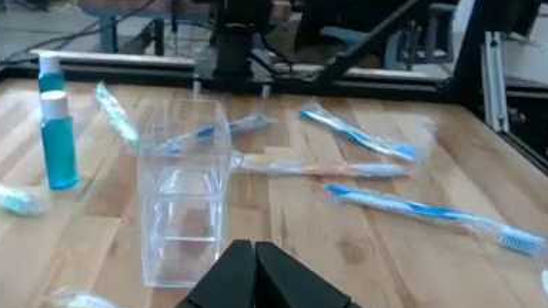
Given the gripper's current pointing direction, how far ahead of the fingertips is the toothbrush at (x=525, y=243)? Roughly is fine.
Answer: Close to 25 cm.
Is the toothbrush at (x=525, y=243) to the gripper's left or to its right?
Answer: Going by the photo, right.
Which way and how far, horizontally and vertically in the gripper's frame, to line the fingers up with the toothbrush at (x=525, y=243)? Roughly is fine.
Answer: The gripper should go 25 cm right and 12 cm down.
